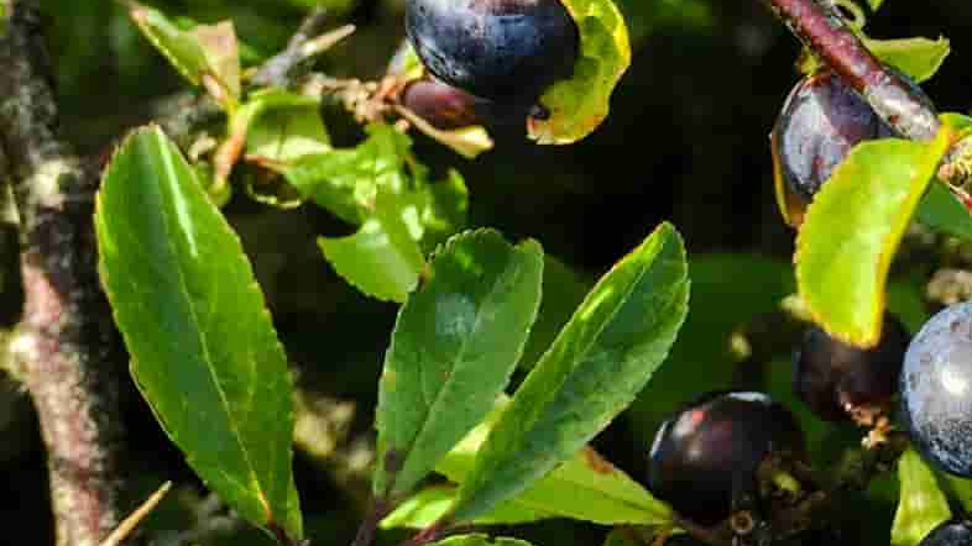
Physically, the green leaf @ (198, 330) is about 1.0 inches in length.
